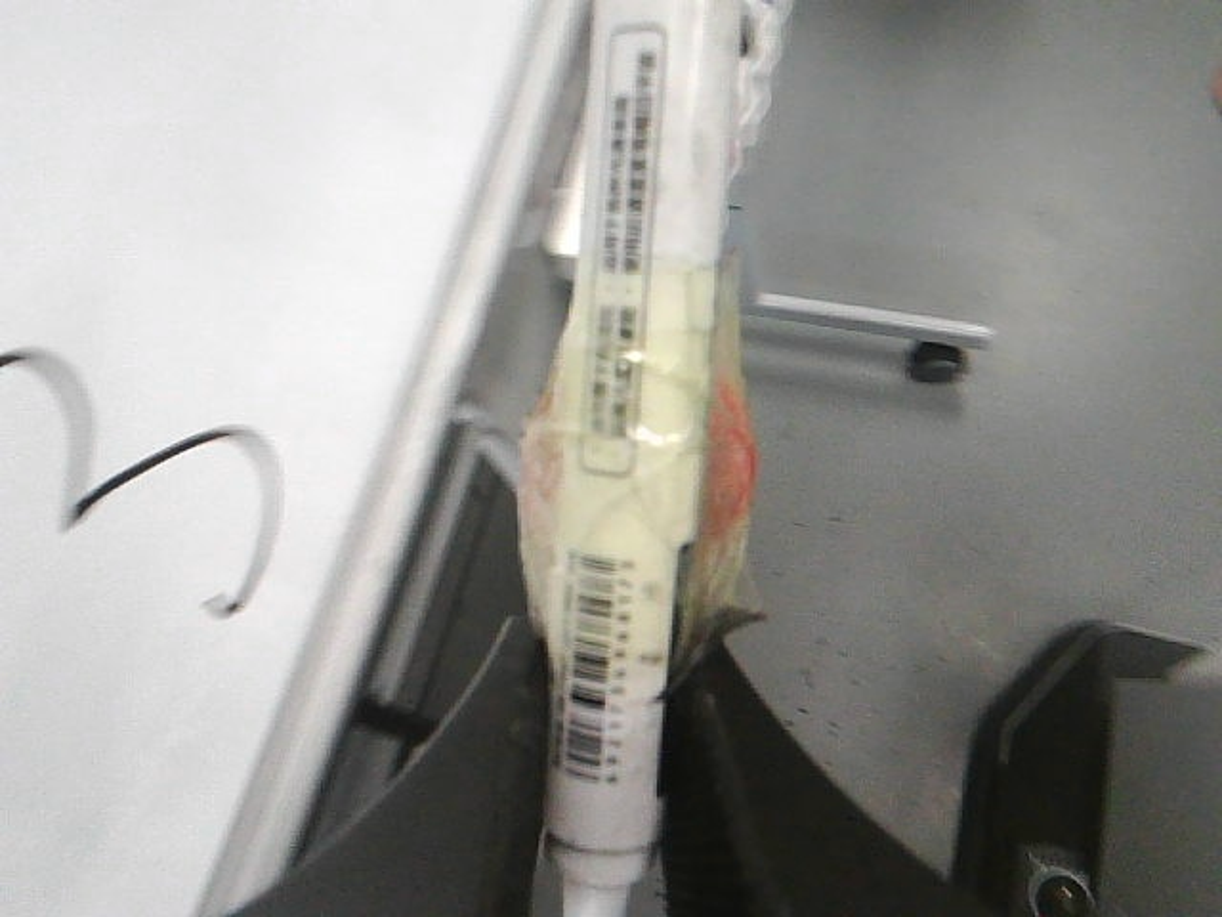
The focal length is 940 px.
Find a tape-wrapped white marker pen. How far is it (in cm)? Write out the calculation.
Location: (617, 438)
Edge pixels: (523, 446), (706, 463)
Apparent span = sqrt((706 - 523)^2 + (463 - 446)^2) = 184 px
Actual span: about 1.9 cm
Depth = focal length * actual span / apparent span = 940 * 1.9 / 184 = 9.7 cm
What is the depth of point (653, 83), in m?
0.09
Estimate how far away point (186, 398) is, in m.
0.26
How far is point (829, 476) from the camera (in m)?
1.14
